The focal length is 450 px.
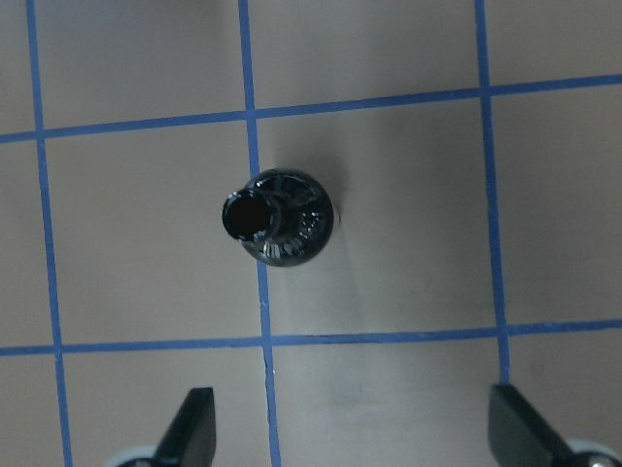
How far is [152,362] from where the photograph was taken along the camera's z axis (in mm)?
487

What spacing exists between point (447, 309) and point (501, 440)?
330mm

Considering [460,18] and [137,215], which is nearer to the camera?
[460,18]

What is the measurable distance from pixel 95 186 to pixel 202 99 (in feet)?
0.493

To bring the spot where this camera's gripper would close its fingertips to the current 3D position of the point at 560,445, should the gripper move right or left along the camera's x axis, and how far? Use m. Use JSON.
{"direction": "right", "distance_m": 0.049}

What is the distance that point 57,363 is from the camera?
0.499 m

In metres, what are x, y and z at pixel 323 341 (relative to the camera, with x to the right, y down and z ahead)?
(0.008, 0.113, 0.469)

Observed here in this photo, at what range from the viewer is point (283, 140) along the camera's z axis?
46.7 cm

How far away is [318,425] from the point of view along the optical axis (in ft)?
1.550

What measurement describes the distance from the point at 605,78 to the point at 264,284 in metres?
0.396

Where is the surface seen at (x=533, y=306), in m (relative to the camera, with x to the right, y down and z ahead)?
(0.218, 0.074, 0.449)

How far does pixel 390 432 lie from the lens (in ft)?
1.527

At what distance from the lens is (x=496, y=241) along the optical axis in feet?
1.477

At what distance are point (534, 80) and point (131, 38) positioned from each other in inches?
16.41

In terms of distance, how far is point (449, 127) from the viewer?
1.479ft

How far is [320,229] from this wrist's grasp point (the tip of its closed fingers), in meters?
0.163

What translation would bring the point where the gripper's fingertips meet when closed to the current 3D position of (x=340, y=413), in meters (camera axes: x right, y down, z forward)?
(0.015, 0.131, 0.309)

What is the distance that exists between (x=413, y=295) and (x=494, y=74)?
0.768 ft

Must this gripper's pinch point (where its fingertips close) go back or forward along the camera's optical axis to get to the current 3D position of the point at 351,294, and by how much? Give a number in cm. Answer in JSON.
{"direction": "forward", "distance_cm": 30.5}

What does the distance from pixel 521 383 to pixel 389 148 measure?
27.2 cm

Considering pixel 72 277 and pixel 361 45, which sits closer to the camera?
pixel 361 45

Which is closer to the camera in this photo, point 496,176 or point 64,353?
point 496,176

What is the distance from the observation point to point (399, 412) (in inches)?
18.27

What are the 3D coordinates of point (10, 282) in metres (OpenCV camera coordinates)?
(-0.341, 0.056, 0.501)

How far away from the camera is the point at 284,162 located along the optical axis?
0.467 m
